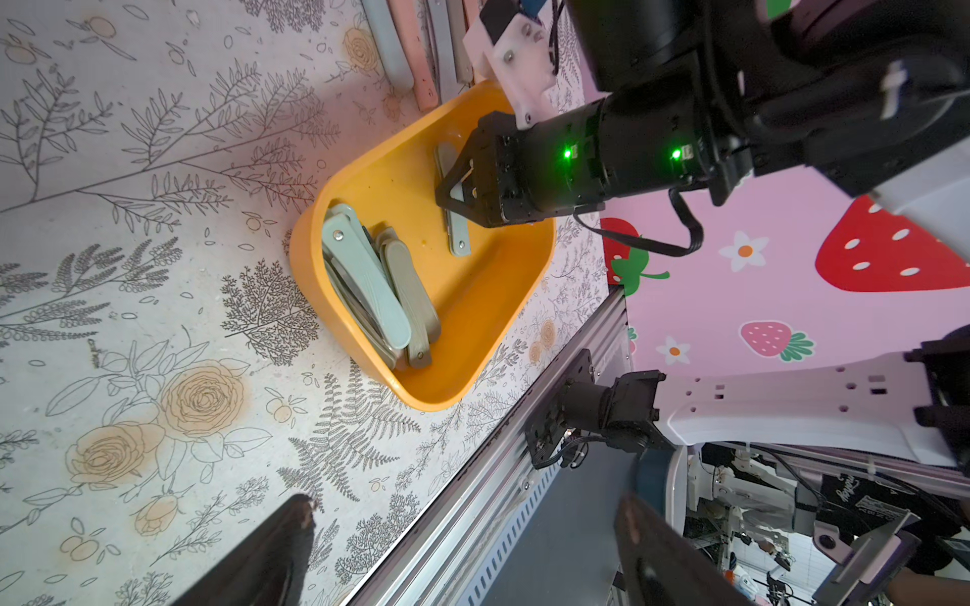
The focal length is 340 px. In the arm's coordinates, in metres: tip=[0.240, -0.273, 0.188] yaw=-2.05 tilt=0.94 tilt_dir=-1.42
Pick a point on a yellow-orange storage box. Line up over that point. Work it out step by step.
Yellow-orange storage box: at (482, 303)
Spot straight below the gripper: (262, 404)
Error right in the image ≈ 0.172 m
Error up in the image ≈ 0.066 m
Image right, in the arm's axes = (cos(yaw), sin(yaw)) = (cos(-2.05), sin(-2.05)) = (-0.461, -0.887)
Image up, in the arm's axes = (-sin(yaw), cos(yaw)) = (0.887, -0.461)
Move = error right × image right + error up × image up = 0.172 × (-0.461, -0.887) + 0.066 × (0.887, -0.461) = (-0.021, -0.183) m
Target = tip + move = (0.240, -0.273) + (-0.021, -0.183) = (0.219, -0.456) m
Distance to move = √((-0.021)² + (-0.183)²) = 0.184 m
Lined up to begin with (within 0.02 m)? 0.184 ≥ 0.02, so no
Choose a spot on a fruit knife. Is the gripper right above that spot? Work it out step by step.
Fruit knife: at (455, 234)
Spot straight below the gripper: (262, 404)
Error right in the image ≈ 0.158 m
Error up in the image ≈ 0.128 m
Image right, in the arm's axes = (cos(yaw), sin(yaw)) = (cos(-2.05), sin(-2.05)) = (-0.461, -0.887)
Image up, in the arm's axes = (-sin(yaw), cos(yaw)) = (0.887, -0.461)
Move = error right × image right + error up × image up = 0.158 × (-0.461, -0.887) + 0.128 × (0.887, -0.461) = (0.041, -0.199) m
Target = tip + move = (0.240, -0.273) + (0.041, -0.199) = (0.281, -0.472) m
Distance to move = √(0.041² + (-0.199)²) = 0.203 m
Lined up (within 0.02 m)? 0.203 ≥ 0.02, so no
